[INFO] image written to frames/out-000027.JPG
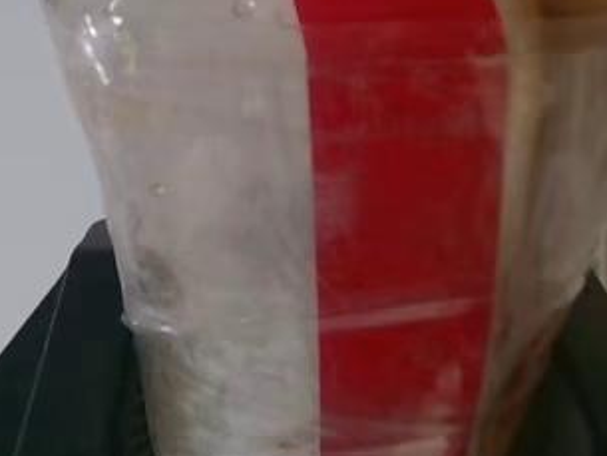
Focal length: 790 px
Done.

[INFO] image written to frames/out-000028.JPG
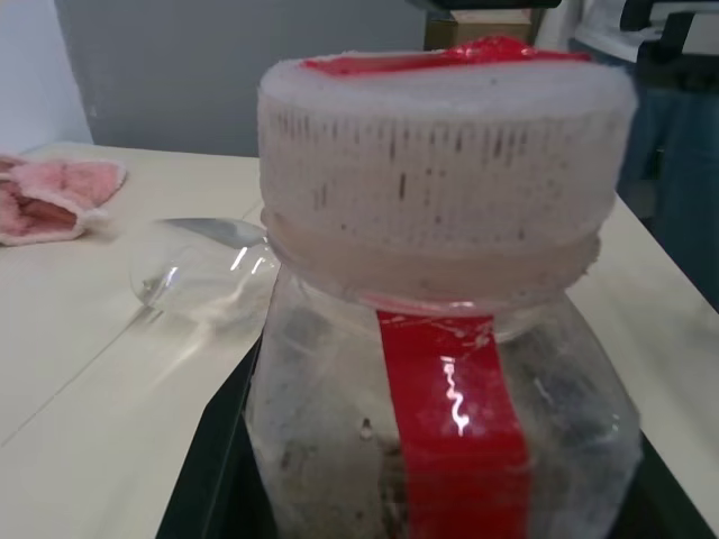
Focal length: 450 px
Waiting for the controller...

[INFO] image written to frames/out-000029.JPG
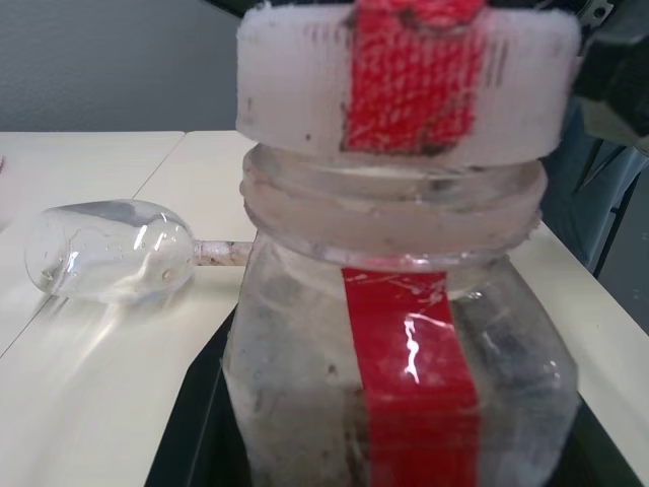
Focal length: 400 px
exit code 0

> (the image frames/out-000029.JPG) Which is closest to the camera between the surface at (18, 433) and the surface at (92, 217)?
the surface at (18, 433)
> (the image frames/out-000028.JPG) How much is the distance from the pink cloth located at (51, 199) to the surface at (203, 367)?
around 25.2 cm
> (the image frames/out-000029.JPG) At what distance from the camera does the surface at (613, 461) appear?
around 6.1 cm
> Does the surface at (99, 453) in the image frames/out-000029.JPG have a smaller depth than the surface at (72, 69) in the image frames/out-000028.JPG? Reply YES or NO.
YES
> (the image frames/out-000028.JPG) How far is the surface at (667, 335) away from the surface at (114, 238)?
around 46.3 cm
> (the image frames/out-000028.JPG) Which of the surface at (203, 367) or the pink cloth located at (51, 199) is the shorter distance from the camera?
the surface at (203, 367)
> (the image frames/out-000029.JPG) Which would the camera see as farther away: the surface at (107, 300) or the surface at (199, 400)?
the surface at (107, 300)
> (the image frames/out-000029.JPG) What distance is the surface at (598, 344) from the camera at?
around 24.6 cm
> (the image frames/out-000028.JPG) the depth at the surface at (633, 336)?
around 30.2 cm
